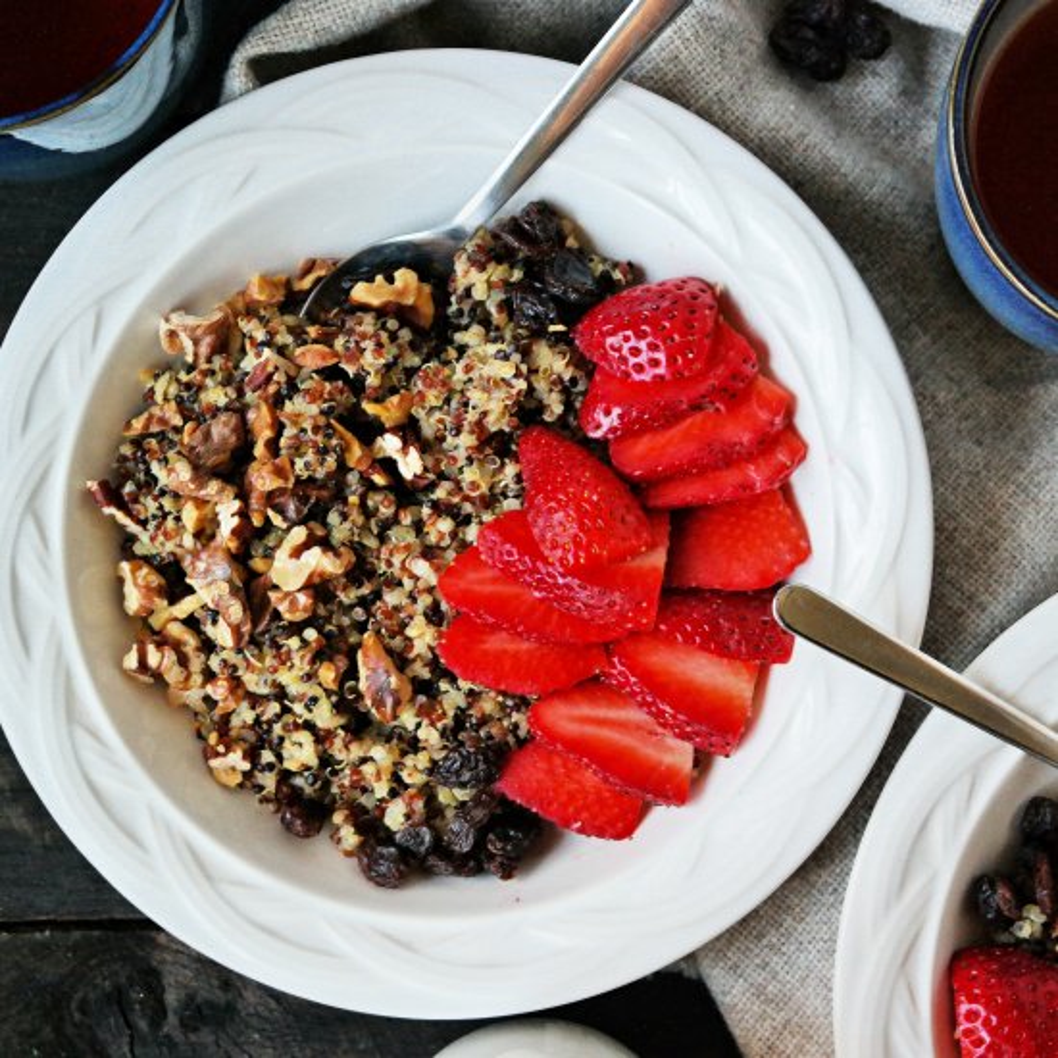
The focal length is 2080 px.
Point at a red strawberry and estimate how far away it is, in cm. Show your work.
Pixel: (587, 589)
Edge pixels: (478, 545), (658, 597)
Apparent size = sqrt((658 - 478)**2 + (597 - 545)**2) = 187 px
Actual size ~ 4.3 cm
Distance = focal length * actual size / apparent size = 2080 * 4.3 / 187 = 47.8 cm
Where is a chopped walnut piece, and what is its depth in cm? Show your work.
Pixel: (220, 591)
Edge pixels: (204, 547), (243, 645)
Apparent size = sqrt((243 - 204)**2 + (645 - 547)**2) = 105 px
Actual size ~ 2.5 cm
Distance = focal length * actual size / apparent size = 2080 * 2.5 / 105 = 49.5 cm
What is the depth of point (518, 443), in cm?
49.1
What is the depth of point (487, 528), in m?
0.484
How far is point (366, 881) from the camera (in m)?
0.505
